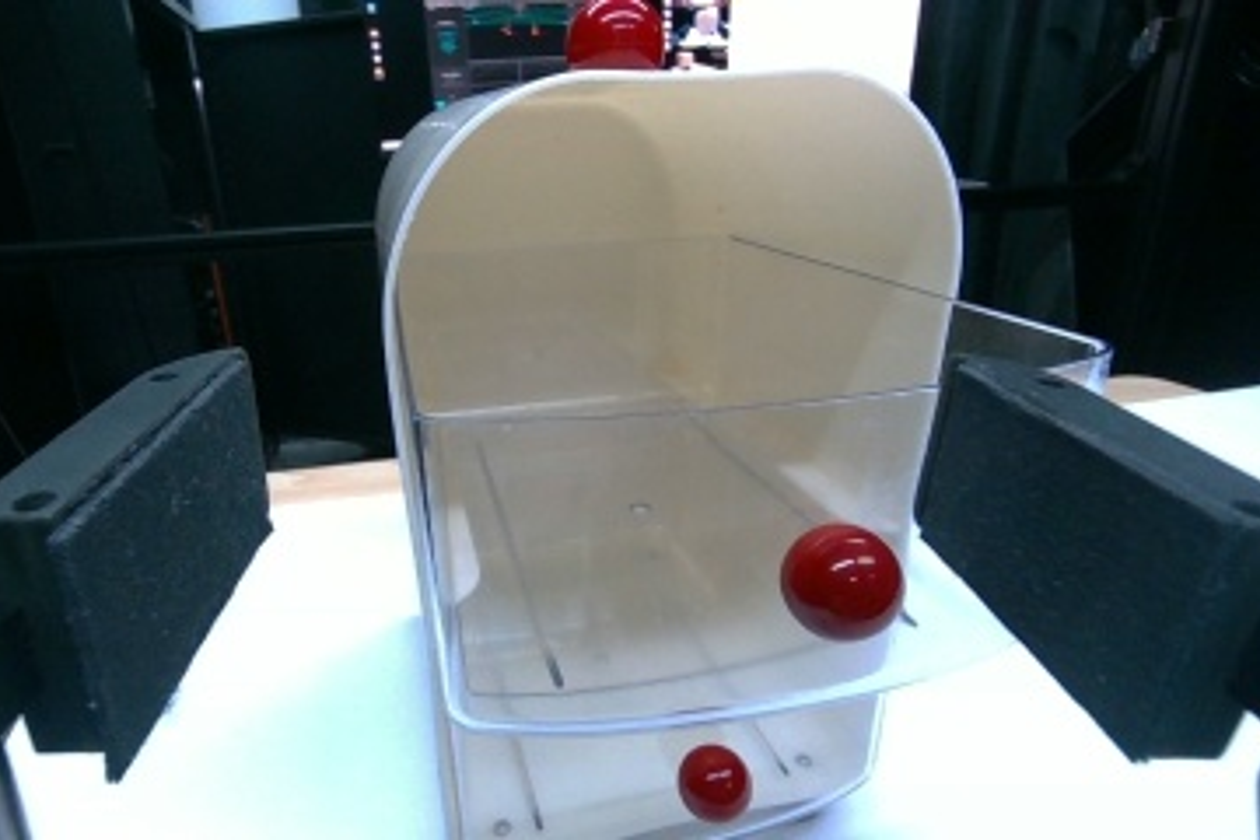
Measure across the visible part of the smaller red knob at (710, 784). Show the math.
True size ~ 1.7 cm
Edges: (680, 784), (750, 784)
Size in pixels = 750 - 680 = 70 px
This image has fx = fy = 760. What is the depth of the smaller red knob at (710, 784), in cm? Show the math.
Depth = focal length * true size / size in pixels = 760 * 1.7 / 70 = 18.5 cm
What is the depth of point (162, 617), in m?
0.076
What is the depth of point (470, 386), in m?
0.301
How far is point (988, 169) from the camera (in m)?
2.405
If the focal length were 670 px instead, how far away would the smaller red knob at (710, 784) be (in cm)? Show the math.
Depth = focal length * true size / size in pixels = 670 * 1.7 / 70 = 16.3 cm
